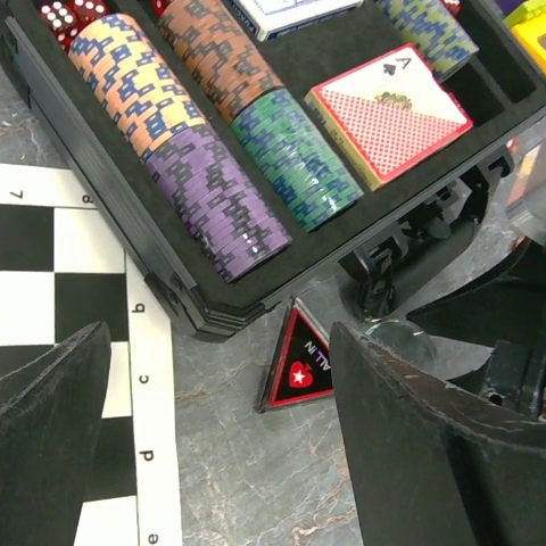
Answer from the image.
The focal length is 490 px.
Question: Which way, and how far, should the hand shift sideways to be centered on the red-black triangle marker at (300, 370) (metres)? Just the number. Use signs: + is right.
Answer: 0.044

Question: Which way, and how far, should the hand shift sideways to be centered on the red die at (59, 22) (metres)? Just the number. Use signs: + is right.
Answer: -0.080

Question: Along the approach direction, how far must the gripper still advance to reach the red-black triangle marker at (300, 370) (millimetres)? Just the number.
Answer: 53

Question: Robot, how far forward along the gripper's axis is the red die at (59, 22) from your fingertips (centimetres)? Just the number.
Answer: 17.3

